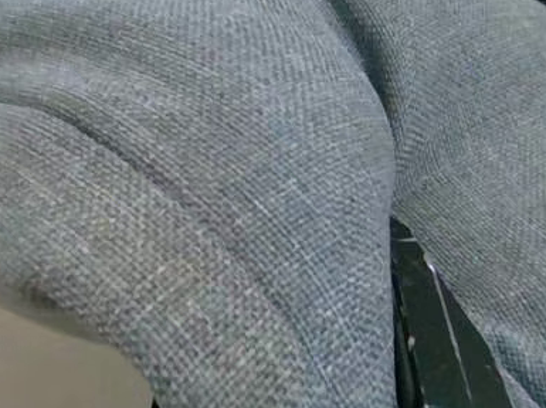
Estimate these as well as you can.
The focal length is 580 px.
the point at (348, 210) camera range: 7cm
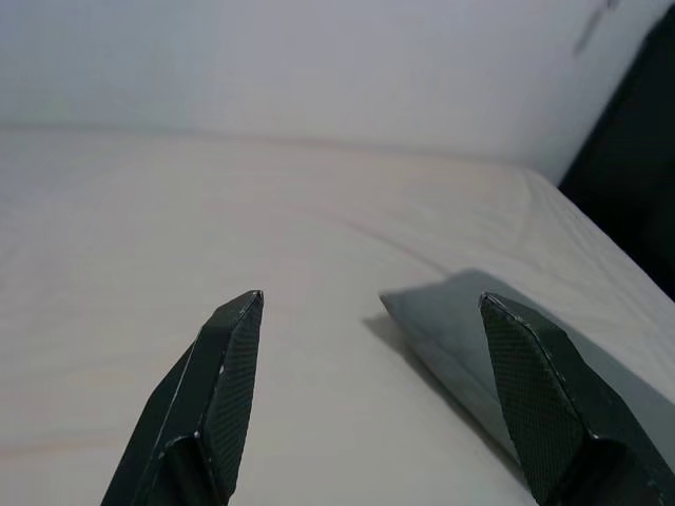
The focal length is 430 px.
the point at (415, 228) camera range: 82cm
